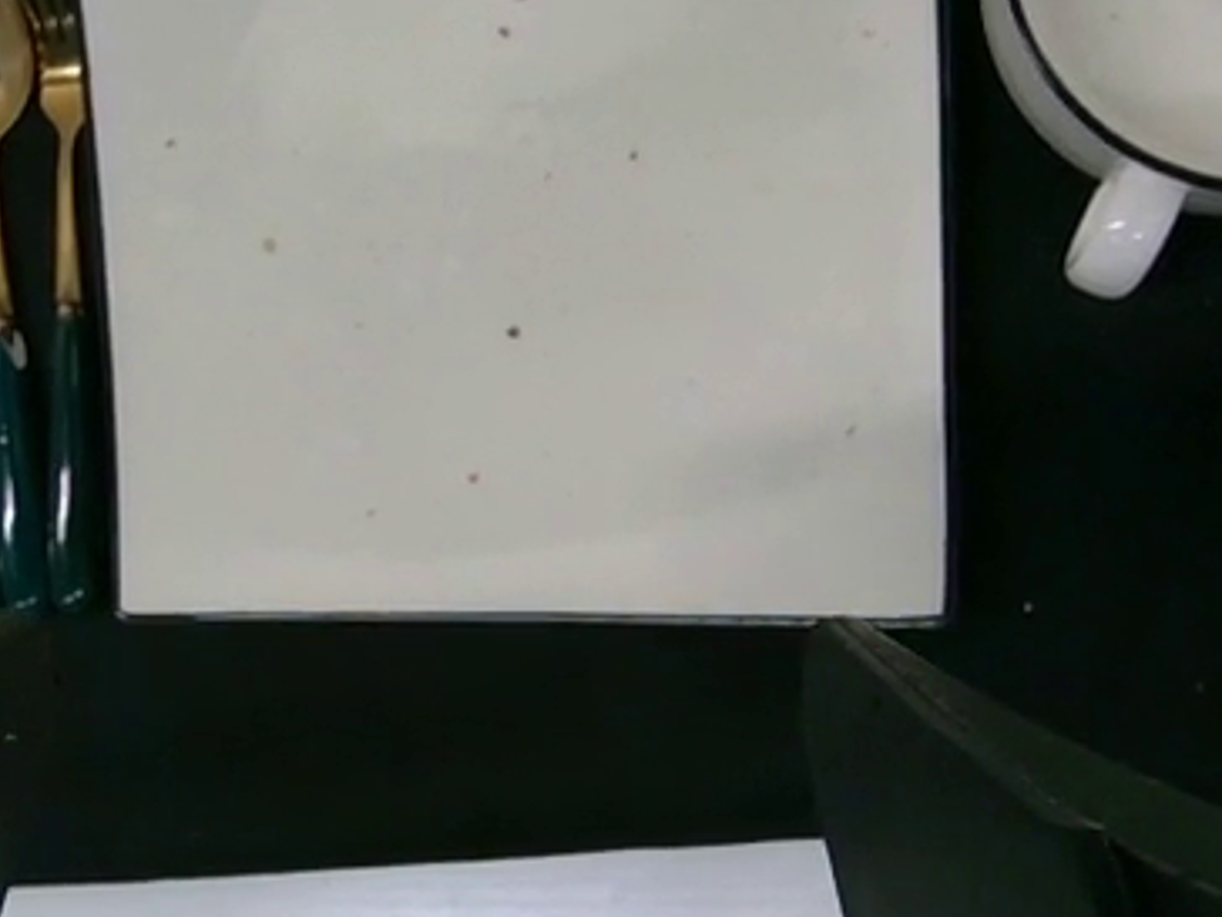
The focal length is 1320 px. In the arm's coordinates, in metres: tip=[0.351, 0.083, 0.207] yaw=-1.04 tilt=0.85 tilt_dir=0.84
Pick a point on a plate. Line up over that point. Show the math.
Plate: at (515, 31)
Where the gripper would land: (693, 506)
Gap right in the picture ≈ -0.044 m
Gap up in the picture ≈ 0.113 m
Picture right, in the arm's axes = (cos(yaw), sin(yaw)) = (cos(-1.04), sin(-1.04)) = (0.506, -0.862)
Picture up, in the arm's axes = (-sin(yaw), cos(yaw)) = (0.862, 0.506)
Move = gap right × picture right + gap up × picture up = -0.044 × (0.506, -0.862) + 0.113 × (0.862, 0.506) = (0.075, 0.095) m
Target = tip + move = (0.351, 0.083) + (0.075, 0.095) = (0.426, 0.178) m
Distance to move = √(0.075² + 0.095²) = 0.121 m
Lined up already (within 0.02 m)? 0.121 ≥ 0.02, so no
